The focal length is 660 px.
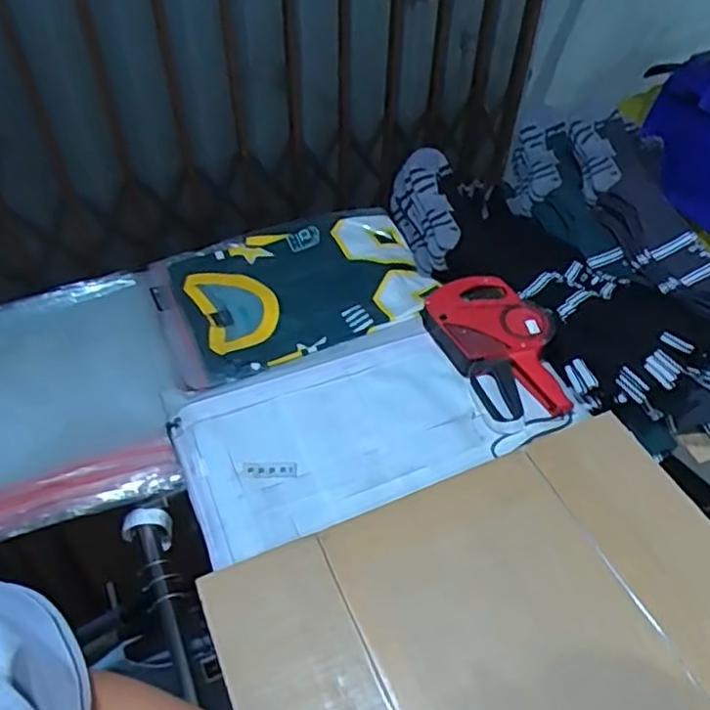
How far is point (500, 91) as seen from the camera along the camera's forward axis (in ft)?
7.525

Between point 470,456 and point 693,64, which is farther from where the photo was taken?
point 693,64

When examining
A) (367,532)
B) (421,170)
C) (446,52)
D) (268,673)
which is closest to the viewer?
(268,673)

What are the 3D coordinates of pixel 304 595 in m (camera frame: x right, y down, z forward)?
(-0.049, 0.232, 0.642)

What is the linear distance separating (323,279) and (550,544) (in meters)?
0.494

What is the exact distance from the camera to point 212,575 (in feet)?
2.165

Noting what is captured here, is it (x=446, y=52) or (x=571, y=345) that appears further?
(x=446, y=52)

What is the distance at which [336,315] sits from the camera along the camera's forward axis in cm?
91.8

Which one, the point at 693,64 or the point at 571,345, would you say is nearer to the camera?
the point at 571,345

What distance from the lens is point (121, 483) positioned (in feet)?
2.705

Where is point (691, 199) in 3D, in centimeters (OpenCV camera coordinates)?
(70.2, -32.3, 138.3)

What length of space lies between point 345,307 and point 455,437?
257 mm

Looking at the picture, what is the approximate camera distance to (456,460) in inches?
29.93

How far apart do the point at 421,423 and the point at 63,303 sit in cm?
63.5

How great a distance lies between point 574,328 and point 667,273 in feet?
0.849

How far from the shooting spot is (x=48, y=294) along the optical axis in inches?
42.28

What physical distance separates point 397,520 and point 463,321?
0.942ft

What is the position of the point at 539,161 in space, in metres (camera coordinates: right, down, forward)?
(0.326, -0.341, 1.173)

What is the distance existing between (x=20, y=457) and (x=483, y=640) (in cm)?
59.7

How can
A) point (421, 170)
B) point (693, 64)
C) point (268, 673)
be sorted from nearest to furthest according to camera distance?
1. point (268, 673)
2. point (421, 170)
3. point (693, 64)

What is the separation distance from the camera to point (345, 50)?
2.117 meters

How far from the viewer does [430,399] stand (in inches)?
32.49

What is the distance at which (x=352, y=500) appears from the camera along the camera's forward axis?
733 mm
